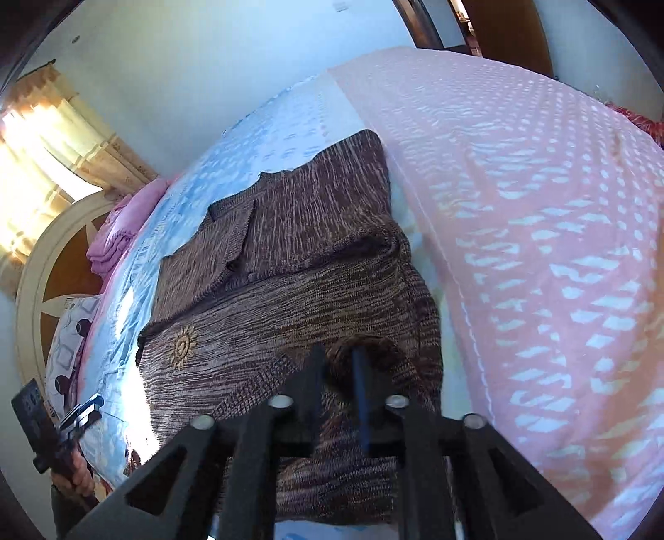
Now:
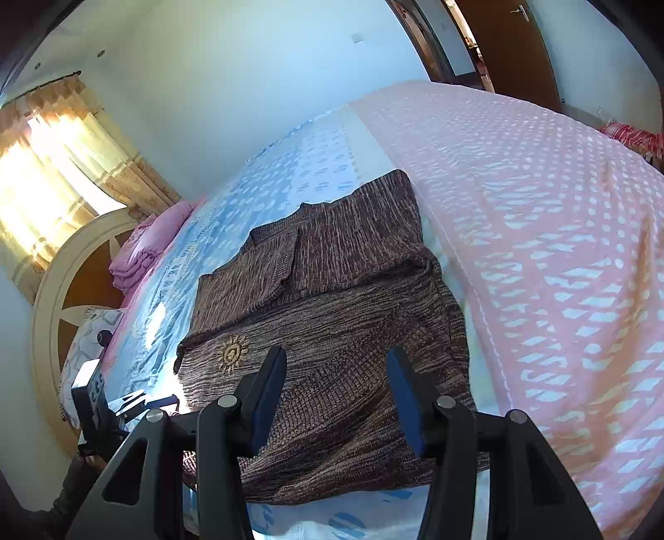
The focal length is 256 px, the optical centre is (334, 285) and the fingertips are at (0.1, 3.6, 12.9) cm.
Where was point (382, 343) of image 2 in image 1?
[331, 345]
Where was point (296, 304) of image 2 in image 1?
[243, 290]
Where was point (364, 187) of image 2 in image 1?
[327, 151]
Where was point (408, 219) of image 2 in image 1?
[373, 185]
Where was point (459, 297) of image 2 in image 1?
[434, 287]
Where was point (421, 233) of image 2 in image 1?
[389, 202]
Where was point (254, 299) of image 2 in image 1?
[203, 284]
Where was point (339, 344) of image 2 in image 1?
[283, 342]
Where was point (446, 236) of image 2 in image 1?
[421, 206]
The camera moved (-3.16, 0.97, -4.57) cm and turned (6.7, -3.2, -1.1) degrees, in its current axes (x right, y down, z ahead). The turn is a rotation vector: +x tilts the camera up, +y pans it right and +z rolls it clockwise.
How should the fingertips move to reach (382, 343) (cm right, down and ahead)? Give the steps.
In image 1: (331, 345)
Lens distortion: small
Corrected for the turn = (331, 345) rotated by (-6.7, 3.2, 1.1) degrees = (344, 378)
Disparity in x = 344 − 382 = -38 px
Pixels from centre = 344 − 334 = 10 px
Depth = (focal length × move right − pixels from centre × move ahead) / disparity = (256 × (-3.16) − 10 × (-4.57)) / (-38) = (-808.96 − (-45.7)) / (-38) = -763.26 / (-38) = 20.1 cm
Right of the camera = (x − centre x) × depth / focal length = (382 − 334) × 20.1 / 256 = 3.8 cm
Down from the camera = (y − centre y) × depth / focal length = (343 − 285) × 20.1 / 256 = 4.6 cm
Offset = (right, down, depth) − fingertips = (3.8, 4.6, 20.1) − (0.1, 3.6, 12.9) = (3.7, 1.0, 7.2) cm
Is that point where the fingertips would close? no
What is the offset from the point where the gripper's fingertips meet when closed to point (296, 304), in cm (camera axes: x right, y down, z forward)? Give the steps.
In image 1: (243, 290)
Lens distortion: too large to triangulate
Depth ≈ 28.2 cm
Right of the camera = (x − centre x) × depth / focal length = (296 − 334) × 28.2 / 256 = -4.2 cm
Down from the camera = (y − centre y) × depth / focal length = (304 − 285) × 28.2 / 256 = 2.1 cm
Offset = (right, down, depth) − fingertips = (-4.2, 2.1, 28.2) − (0.1, 3.6, 12.9) = (-4.3, -1.5, 15.3) cm
Is that point where the fingertips would close? no
